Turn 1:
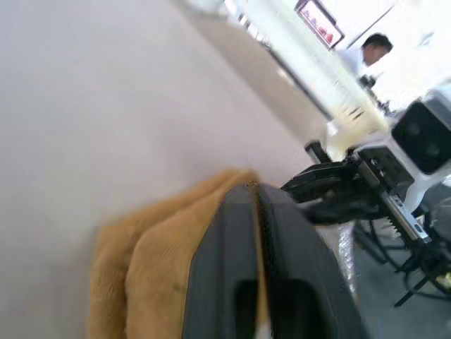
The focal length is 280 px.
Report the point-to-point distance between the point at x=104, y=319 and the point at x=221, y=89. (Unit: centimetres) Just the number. 27.7
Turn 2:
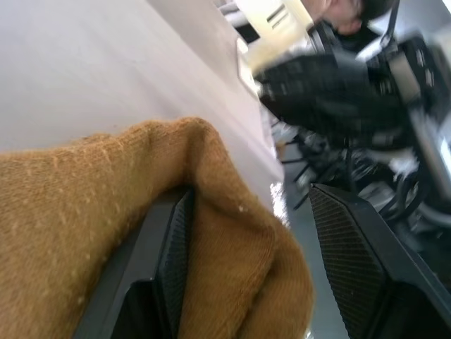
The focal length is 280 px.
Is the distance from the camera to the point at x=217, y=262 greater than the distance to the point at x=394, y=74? No.
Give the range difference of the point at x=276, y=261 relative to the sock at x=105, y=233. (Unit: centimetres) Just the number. 2.0
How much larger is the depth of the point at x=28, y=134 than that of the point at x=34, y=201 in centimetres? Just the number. 2.1
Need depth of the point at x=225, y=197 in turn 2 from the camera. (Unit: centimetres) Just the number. 8.5
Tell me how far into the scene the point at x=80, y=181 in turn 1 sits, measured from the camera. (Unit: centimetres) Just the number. 14.2
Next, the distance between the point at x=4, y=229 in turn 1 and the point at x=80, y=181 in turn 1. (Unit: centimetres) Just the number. 4.0
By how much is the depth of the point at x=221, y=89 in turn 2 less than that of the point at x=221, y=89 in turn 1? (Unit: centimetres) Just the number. 5.5
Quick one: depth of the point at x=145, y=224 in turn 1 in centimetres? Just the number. 14.2
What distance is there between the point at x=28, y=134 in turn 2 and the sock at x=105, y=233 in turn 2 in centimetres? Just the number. 4.1
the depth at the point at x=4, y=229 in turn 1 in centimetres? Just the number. 10.8
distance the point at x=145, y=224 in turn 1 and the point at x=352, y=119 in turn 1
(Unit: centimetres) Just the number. 34.8
